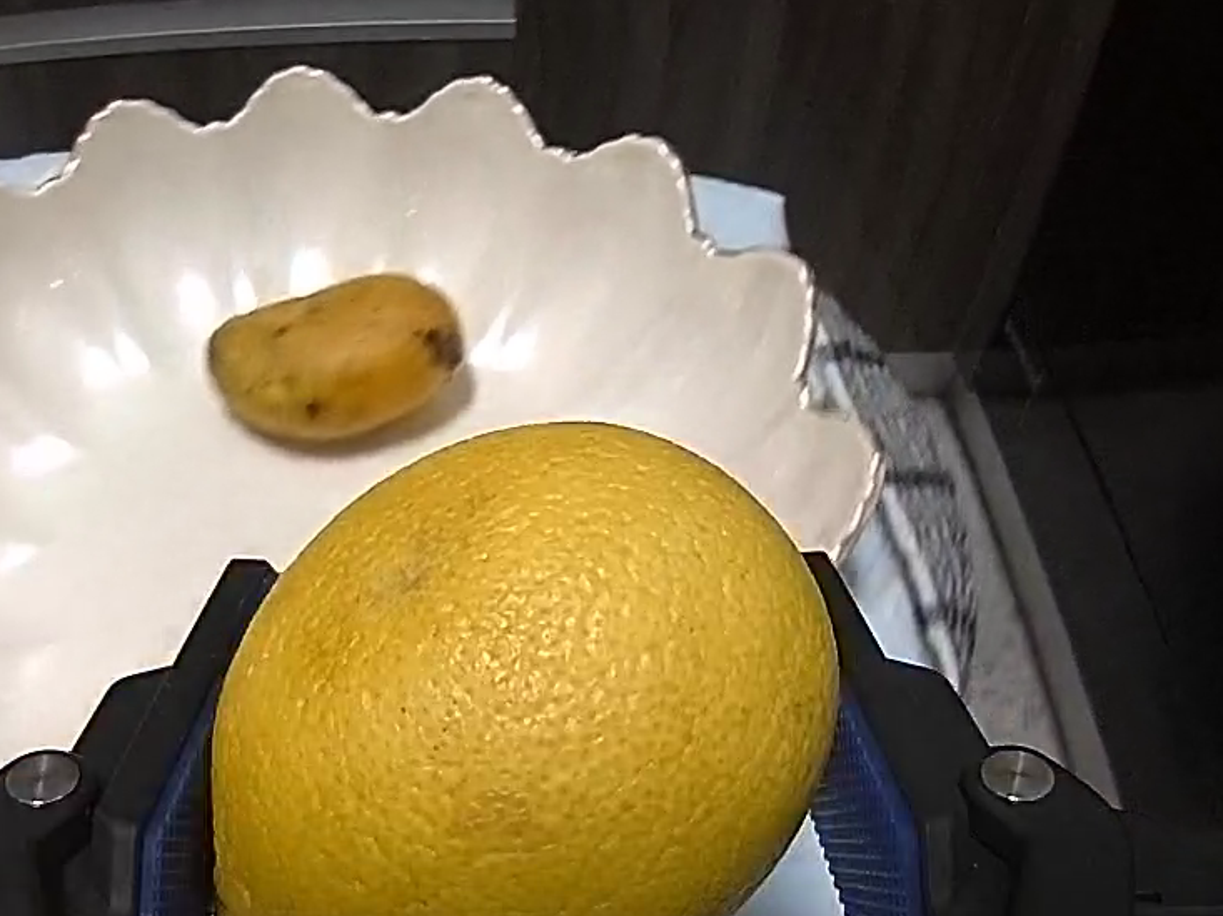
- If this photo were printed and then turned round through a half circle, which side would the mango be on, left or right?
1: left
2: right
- 2: right
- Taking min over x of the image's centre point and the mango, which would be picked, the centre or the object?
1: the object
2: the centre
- 1: the object
